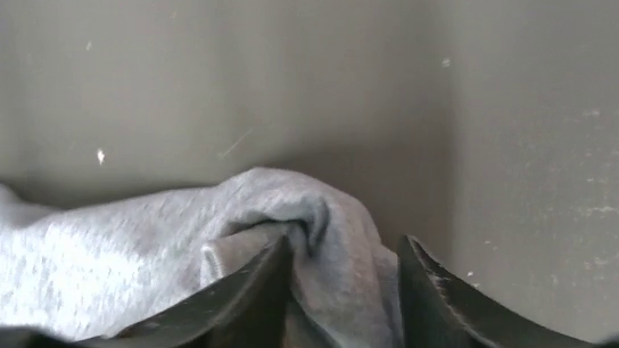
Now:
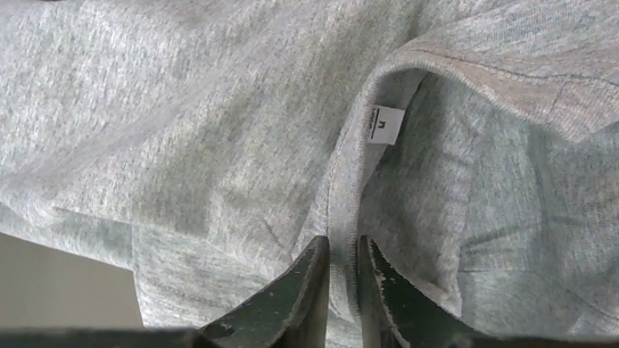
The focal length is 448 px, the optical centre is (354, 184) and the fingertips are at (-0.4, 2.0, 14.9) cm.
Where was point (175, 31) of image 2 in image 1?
[133, 251]
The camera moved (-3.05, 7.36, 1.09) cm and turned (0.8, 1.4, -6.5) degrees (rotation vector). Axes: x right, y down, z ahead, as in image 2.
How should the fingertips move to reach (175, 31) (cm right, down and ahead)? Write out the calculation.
In image 1: (133, 251)
Lens distortion: small
Without the rotation = (133, 251) rotated by (-0.8, -1.4, 6.5) degrees = (112, 232)
Disparity in y = 232 - 31 = 201 px
Pixels from centre = 232 - 184 = 48 px
Depth = (focal length * move down - pixels from centre * move ahead) / disparity = (448 * 7.36 - 48 * 1.09) / 201 = (3297.28 - 52.32) / 201 = 3244.96 / 201 = 16.1 cm
Right of the camera = (x - centre x) * depth / focal length = (175 - 354) * 16.1 / 448 = -6.4 cm
Down from the camera = (y - centre y) * depth / focal length = (31 - 184) * 16.1 / 448 = -5.5 cm
Offset = (right, down, depth) - fingertips = (-6.4, -5.5, 16.1) - (-0.4, 2.0, 14.9) = (-6.0, -7.5, 1.2) cm
Between the fingers? no
